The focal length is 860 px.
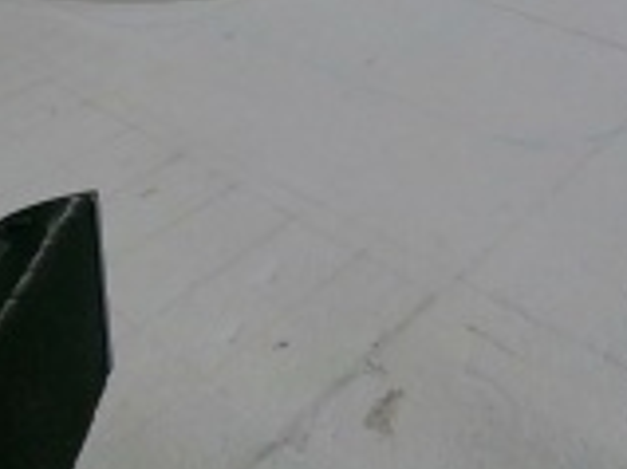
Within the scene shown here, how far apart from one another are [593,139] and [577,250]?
0.048 metres

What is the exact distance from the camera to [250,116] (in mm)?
234

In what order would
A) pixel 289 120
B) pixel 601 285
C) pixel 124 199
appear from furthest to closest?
pixel 289 120 > pixel 124 199 > pixel 601 285

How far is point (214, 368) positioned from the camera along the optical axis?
0.163m

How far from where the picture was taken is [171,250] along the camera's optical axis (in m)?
0.189

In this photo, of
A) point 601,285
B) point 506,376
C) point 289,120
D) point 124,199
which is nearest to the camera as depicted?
point 506,376

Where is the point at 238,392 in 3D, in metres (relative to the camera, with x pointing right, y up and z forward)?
(-0.014, -0.029, 0.158)

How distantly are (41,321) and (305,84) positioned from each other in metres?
0.177

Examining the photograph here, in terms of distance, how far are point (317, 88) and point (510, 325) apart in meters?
0.102

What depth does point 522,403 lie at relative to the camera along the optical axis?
158mm

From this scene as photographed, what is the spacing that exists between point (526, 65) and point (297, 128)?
78 millimetres

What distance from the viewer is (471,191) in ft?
0.685

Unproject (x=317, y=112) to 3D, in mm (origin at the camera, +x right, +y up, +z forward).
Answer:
(1, 34, 236)

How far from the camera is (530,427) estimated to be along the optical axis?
0.153 meters

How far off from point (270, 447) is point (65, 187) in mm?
92

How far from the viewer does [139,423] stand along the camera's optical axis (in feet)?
0.498

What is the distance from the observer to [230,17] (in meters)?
0.281

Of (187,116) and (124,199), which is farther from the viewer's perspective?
(187,116)

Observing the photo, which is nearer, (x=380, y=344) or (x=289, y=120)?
(x=380, y=344)

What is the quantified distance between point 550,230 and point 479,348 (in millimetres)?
43

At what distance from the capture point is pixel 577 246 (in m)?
0.193

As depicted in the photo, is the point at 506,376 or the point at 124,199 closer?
the point at 506,376

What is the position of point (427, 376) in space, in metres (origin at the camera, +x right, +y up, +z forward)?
(0.021, -0.027, 0.162)
